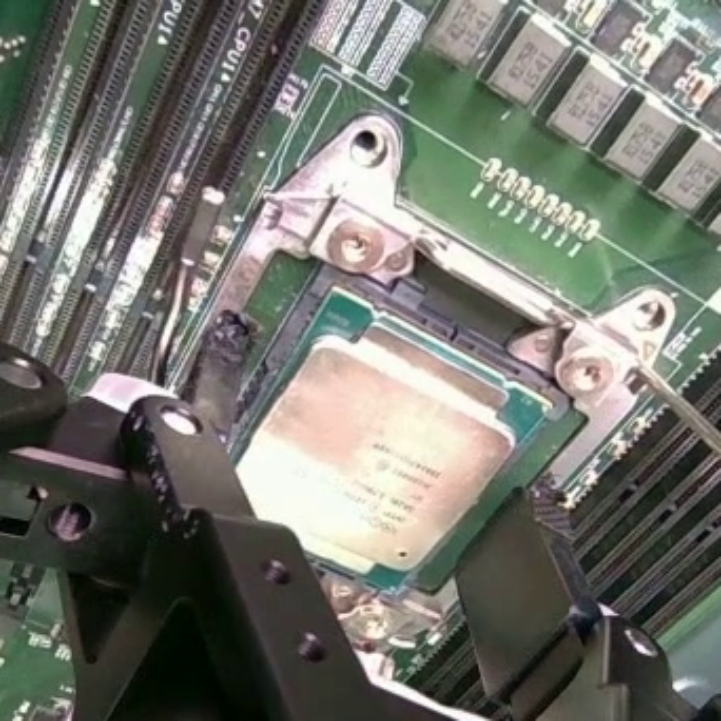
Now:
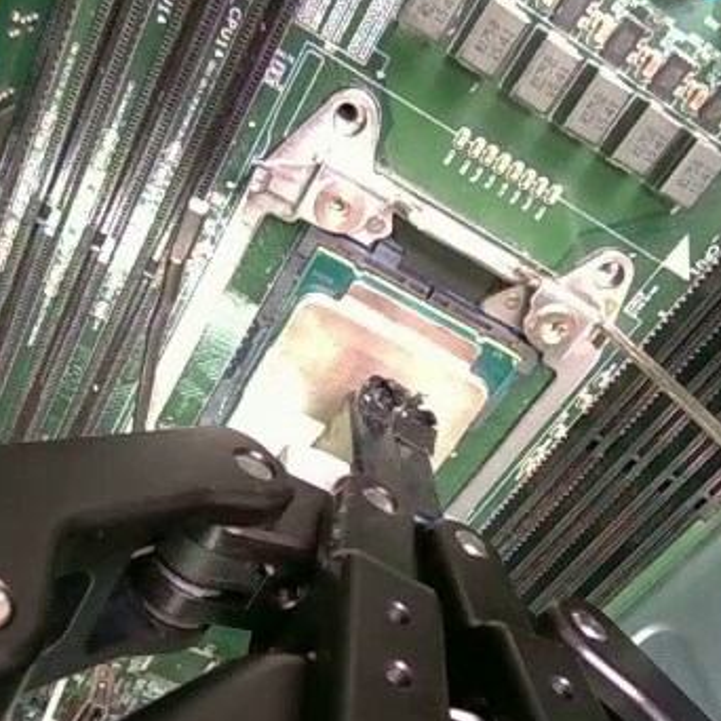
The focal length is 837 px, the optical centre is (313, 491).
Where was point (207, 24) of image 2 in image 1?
[212, 46]
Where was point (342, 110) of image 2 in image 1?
[360, 139]
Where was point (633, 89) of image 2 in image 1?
[681, 118]
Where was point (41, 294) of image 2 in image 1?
[32, 334]
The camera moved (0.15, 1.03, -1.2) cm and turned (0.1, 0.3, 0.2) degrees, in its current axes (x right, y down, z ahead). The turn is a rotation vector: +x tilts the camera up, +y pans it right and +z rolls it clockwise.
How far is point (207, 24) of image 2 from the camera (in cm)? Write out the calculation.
Match in image 1: (212, 46)
Lens distortion: small
Without the rotation = (212, 46) rotated by (-0.1, -0.3, -0.2) degrees = (206, 48)
Shift in y = 48 - 24 = 24 px
Pixels from centre = 48 - 491 = -443 px
Depth = (focal length * move down - pixels from centre * move ahead) / shift = (837 * 1.03 - (-443) * (-1.2)) / 24 = (862.11 - 531.6) / 24 = 330.51 / 24 = 13.8 cm
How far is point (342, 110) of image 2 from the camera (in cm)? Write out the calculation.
Match in image 1: (360, 139)
Lens distortion: small
Without the rotation = (360, 139) rotated by (-0.1, -0.3, -0.2) degrees = (354, 141)
Shift in y = 141 - 110 = 31 px
Pixels from centre = 141 - 491 = -350 px
Depth = (focal length * move down - pixels from centre * move ahead) / shift = (837 * 1.03 - (-350) * (-1.2)) / 31 = (862.11 - 420) / 31 = 442.11 / 31 = 14.3 cm
